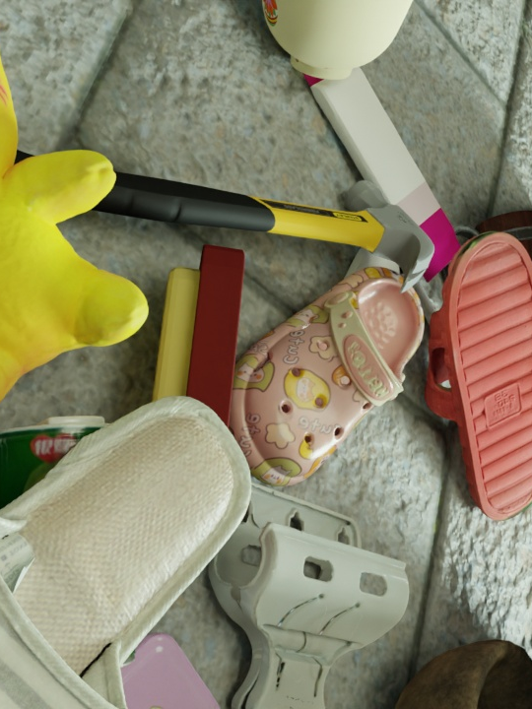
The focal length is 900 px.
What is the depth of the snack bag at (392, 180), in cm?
75.4
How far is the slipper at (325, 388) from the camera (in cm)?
61.3
